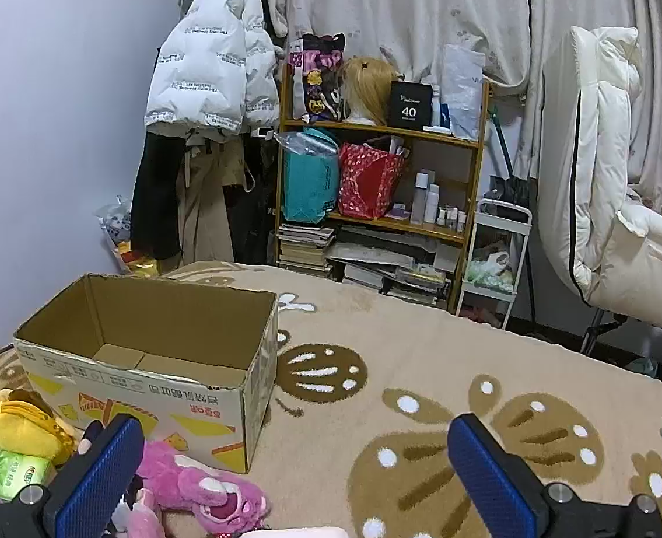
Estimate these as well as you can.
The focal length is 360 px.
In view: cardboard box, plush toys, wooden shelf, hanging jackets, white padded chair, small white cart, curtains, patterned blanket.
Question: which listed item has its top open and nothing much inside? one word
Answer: Box

Question: Which is farther out, the magenta plush at [205, 486] or point [24, 175]? Answer in a sentence.
Answer: Seen from the camera, of the magenta plush at [205, 486] and point [24, 175] the further one is point [24, 175].

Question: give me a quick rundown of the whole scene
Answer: Indoor room with a beige blanket with brown flower-like patterns spread across the foreground, with an open cardboard box and some plush toys on the left. Behind it there's a wooden shelf loaded with bags, bottles, a blond wig and stacks of papers, with coats hanging to its left. A small white cart and a white padded chair are on the right, with light curtains along the back.

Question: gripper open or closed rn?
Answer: Open, jaws wide apart

Question: Depth reading at point [4, 279]? I need it in mm. Roughly is fine. Answer in a sentence.
Answer: The estimated depth of point [4, 279] from the camera is 835 millimeters.

